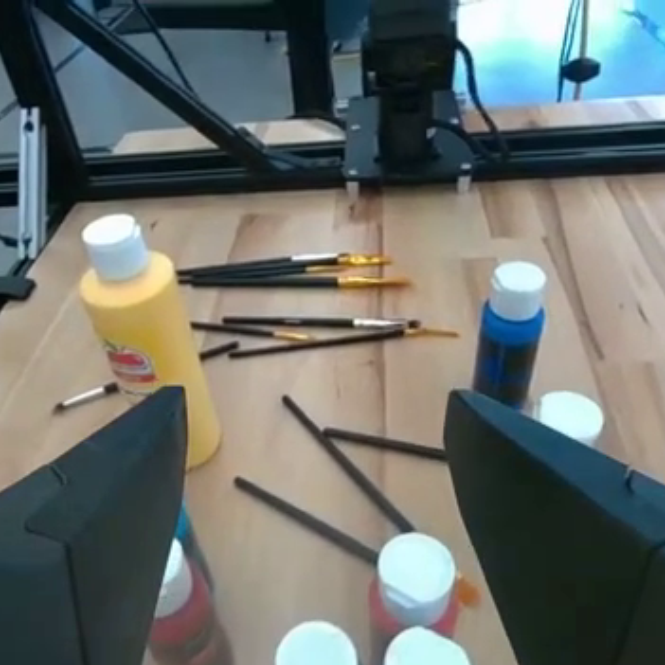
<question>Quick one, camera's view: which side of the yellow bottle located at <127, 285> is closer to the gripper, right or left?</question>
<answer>Right</answer>
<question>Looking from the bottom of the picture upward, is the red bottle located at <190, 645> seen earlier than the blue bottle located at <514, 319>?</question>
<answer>Yes</answer>
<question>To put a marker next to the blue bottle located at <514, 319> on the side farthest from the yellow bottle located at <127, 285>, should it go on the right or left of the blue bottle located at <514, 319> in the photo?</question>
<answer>Right</answer>
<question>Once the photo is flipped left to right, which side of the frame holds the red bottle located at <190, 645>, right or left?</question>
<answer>Right</answer>
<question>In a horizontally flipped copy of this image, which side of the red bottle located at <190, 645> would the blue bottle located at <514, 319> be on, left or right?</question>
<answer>Left</answer>
